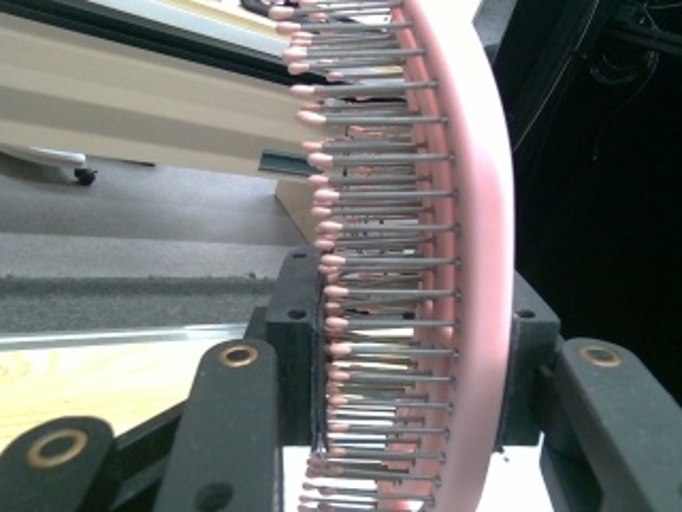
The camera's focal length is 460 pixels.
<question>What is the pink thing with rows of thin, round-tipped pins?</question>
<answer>A hairbrush</answer>
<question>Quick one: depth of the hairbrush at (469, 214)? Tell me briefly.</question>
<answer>In this image, the depth of the hairbrush at (469, 214) is roughly 0.07 m.</answer>
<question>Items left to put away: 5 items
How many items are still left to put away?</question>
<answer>There are 5 items left to put away.</answer>
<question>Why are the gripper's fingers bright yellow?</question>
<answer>They aren't yellow; the gripper's fingers are black or dark grey.</answer>
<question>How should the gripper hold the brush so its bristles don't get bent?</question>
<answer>Grip it gently, or hold it by a smooth part such as the handle, so the bristles aren't squashed.</answer>
